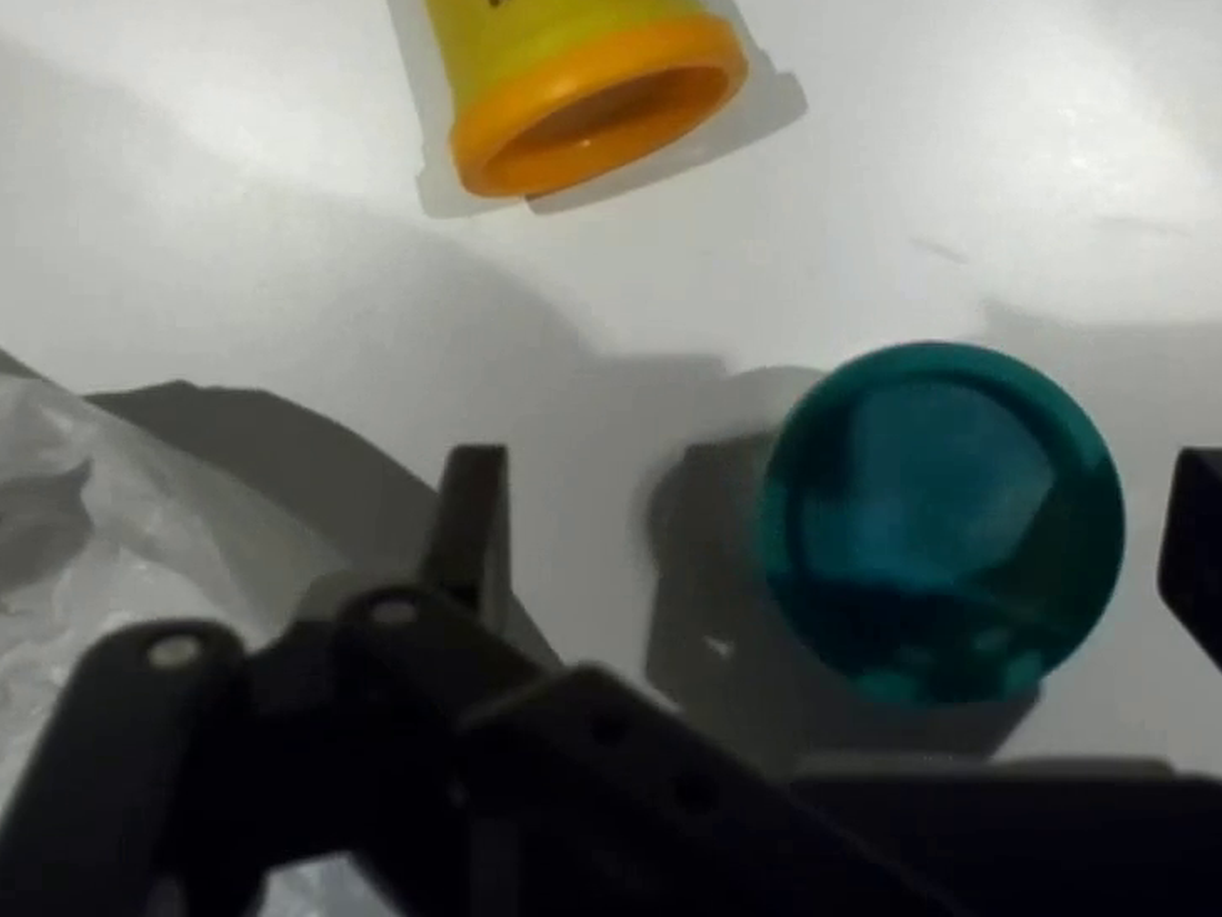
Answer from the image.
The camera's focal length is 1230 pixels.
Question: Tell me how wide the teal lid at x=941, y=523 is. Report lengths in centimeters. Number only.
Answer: 5.2

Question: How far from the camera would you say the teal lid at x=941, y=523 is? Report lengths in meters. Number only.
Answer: 0.177

